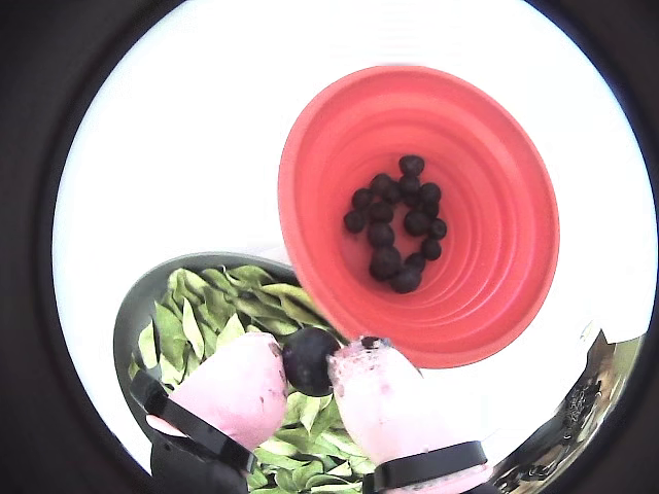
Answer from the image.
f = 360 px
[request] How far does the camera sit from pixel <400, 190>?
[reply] 8.8 in
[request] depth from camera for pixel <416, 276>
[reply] 8.5 in
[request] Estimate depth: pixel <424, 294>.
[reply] 8.6 in
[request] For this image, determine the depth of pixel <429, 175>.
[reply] 9.1 in
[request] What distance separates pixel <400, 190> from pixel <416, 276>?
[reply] 2.1 in
